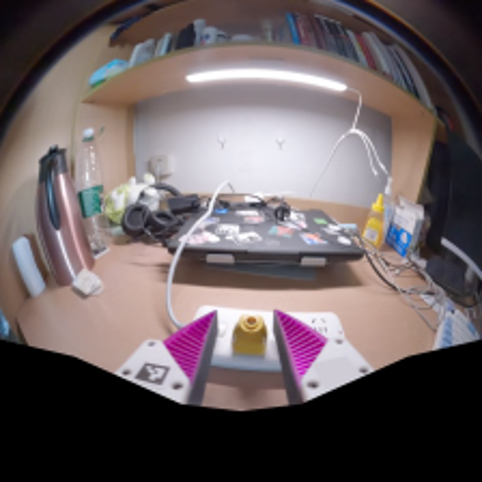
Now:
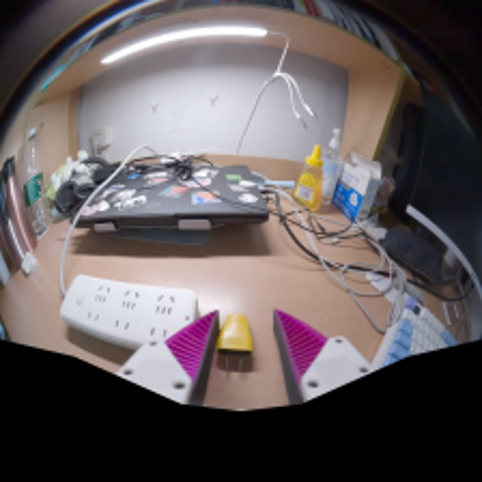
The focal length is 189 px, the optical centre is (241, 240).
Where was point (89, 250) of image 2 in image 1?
[190, 280]
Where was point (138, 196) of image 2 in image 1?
[248, 232]
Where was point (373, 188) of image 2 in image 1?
[418, 227]
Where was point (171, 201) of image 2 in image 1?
[286, 239]
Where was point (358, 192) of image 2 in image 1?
[407, 231]
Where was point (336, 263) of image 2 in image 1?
[405, 289]
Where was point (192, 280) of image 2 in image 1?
[317, 308]
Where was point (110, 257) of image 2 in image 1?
[224, 289]
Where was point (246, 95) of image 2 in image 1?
[308, 141]
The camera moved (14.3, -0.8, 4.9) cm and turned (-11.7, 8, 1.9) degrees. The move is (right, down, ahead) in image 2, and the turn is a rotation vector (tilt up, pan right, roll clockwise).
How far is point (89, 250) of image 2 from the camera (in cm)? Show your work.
In image 1: (190, 280)
Lens distortion: too large to triangulate
Estimated depth ~ 25.4 cm
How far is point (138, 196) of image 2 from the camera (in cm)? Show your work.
In image 1: (248, 232)
Lens distortion: too large to triangulate
Estimated depth ~ 29.0 cm
